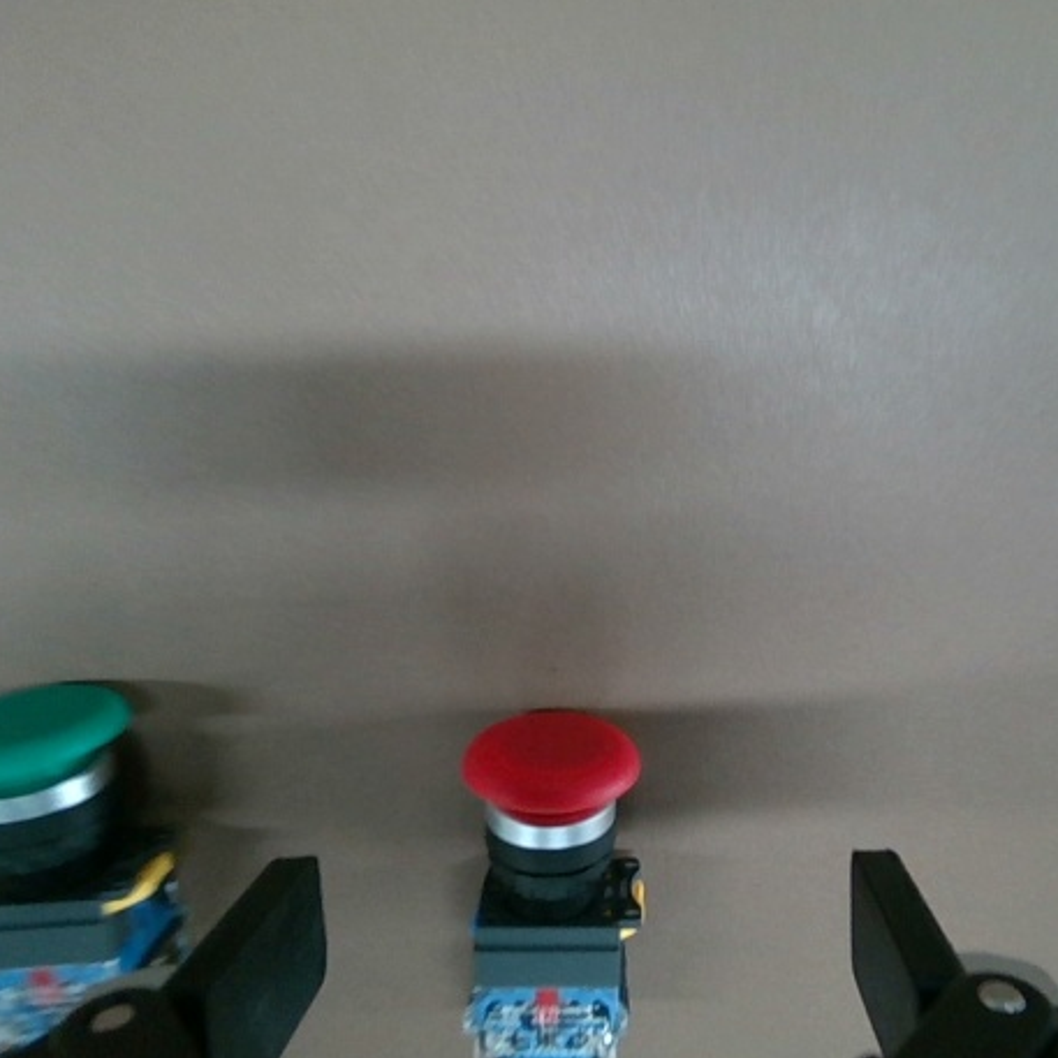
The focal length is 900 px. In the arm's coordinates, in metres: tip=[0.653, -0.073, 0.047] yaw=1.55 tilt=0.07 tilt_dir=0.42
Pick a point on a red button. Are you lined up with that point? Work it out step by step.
Red button: pixel (552, 887)
Spot straight below the gripper: (590, 809)
Offset right in the picture ≈ -0.009 m
Offset up in the picture ≈ -0.019 m
Picture right, in the arm's axes = (cos(yaw), sin(yaw)) = (cos(1.55), sin(1.55)) = (0.021, 1.000)
Picture up, in the arm's axes = (-sin(yaw), cos(yaw)) = (-1.000, 0.021)
Move = offset right × picture right + offset up × picture up = -0.009 × (0.021, 1.000) + (-0.019) × (-1.000, 0.021) = (0.019, -0.009) m
New position = tip + move = (0.653, -0.073) + (0.019, -0.009) = (0.672, -0.082) m
Distance to move = √(0.019² + (-0.009)²) = 0.021 m
Lined up (within 0.02 m)? 0.021 ≥ 0.02, so no
